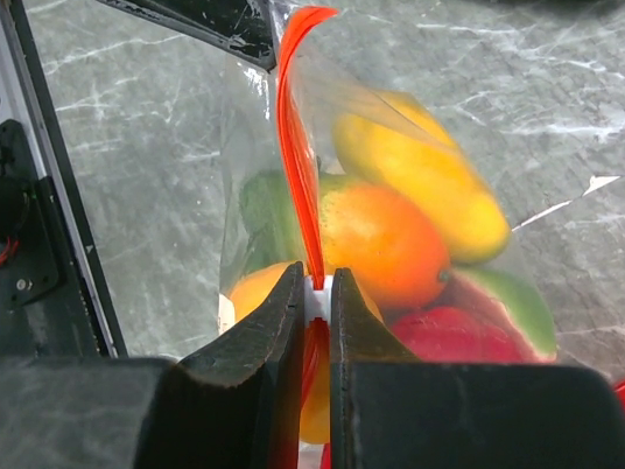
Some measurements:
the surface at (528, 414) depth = 3 cm.
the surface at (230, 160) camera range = 42 cm.
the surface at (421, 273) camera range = 18 cm.
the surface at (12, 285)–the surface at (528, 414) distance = 54 cm.
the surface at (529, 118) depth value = 35 cm.
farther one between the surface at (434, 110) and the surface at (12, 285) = The surface at (12, 285).
